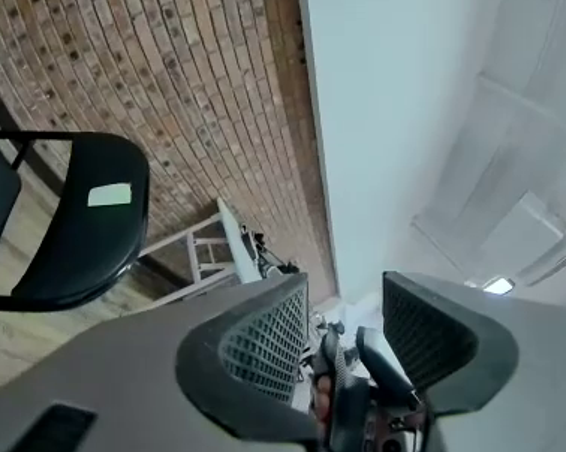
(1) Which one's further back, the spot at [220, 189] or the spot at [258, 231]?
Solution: spot at [258, 231]
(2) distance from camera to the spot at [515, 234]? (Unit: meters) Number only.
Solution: 1.34
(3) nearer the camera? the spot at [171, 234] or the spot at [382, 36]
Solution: spot at [382, 36]
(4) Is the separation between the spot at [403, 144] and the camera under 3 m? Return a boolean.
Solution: true
